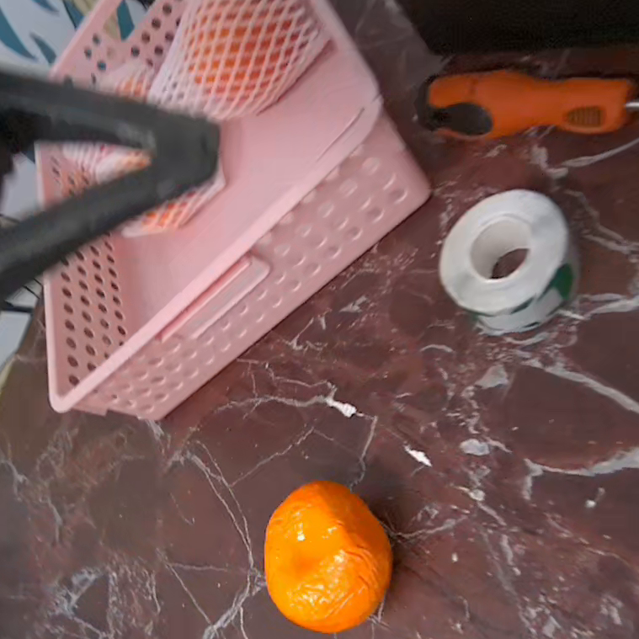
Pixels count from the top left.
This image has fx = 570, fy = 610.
The span of the bare round orange near [329, 557] from edge to edge is 2.4 inches.
Out of the red marble tabletop near [607, 502] and the pink perforated basket near [257, 284], closest to the camera is the red marble tabletop.
The range from the camera to the bare round orange near [329, 557] is 9.9 inches.
The pink perforated basket near [257, 284] lies at a distance from the bare round orange near [329, 557] of about 5.6 inches.
